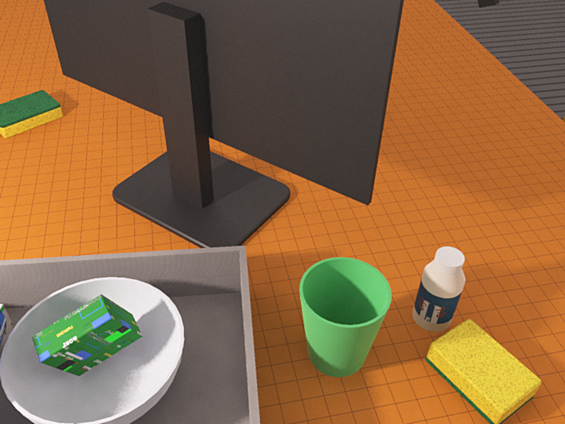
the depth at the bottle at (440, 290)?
24.0 in
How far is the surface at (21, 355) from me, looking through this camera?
22.1 in
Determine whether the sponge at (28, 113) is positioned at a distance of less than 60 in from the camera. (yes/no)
Yes
